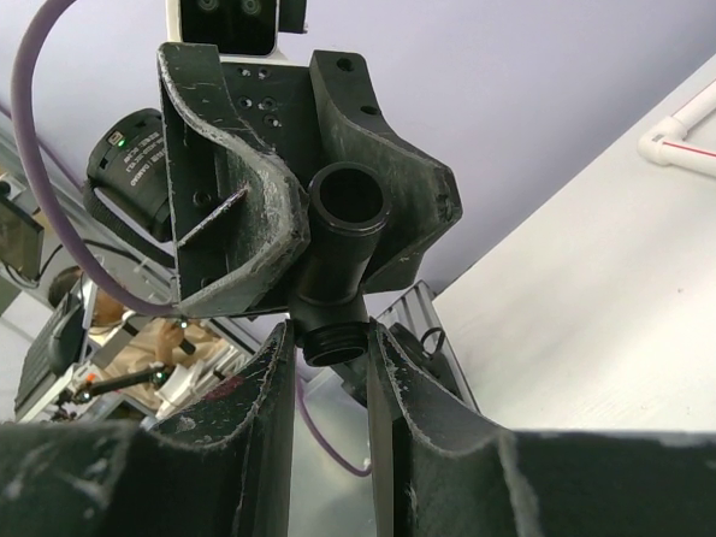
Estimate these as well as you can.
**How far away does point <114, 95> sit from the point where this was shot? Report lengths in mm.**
670 mm

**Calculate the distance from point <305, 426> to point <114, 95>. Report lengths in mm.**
583 mm

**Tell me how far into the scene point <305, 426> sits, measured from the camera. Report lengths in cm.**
77.0 cm

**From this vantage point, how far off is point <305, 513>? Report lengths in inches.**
23.8 in

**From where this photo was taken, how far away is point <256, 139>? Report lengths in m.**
0.120 m

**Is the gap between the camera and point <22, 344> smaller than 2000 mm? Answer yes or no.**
no

